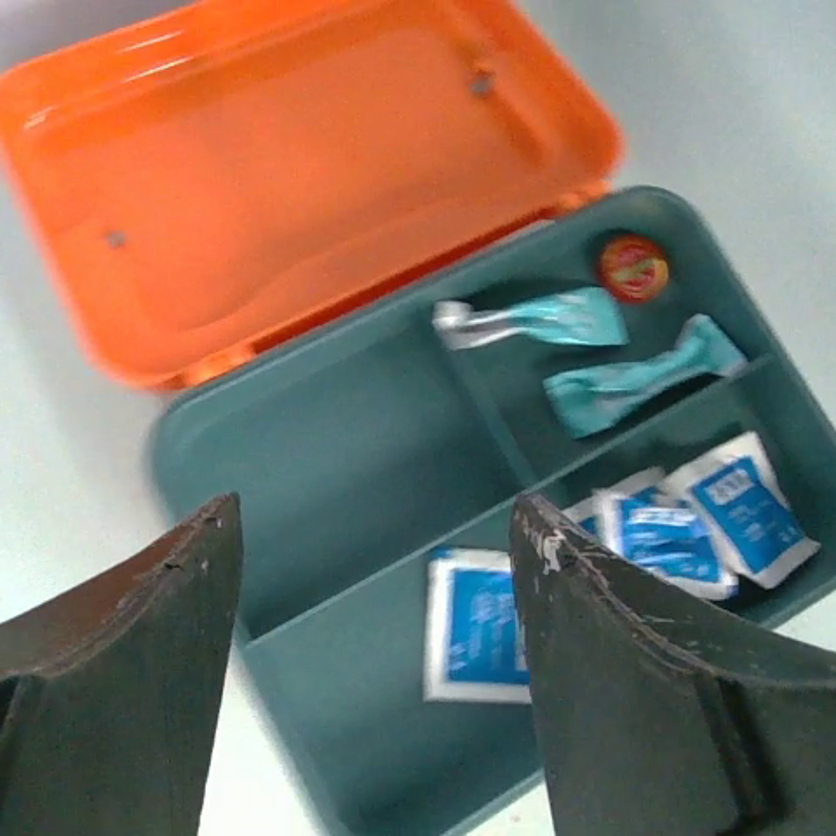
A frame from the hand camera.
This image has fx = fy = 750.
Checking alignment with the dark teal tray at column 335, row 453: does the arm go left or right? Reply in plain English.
Compared with the jaws, the dark teal tray at column 335, row 453 is off to the left.
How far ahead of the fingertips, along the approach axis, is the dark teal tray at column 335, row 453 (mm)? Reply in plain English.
In the pointing direction, the distance still to close between the jaws and the dark teal tray at column 335, row 453 is 79 millimeters.
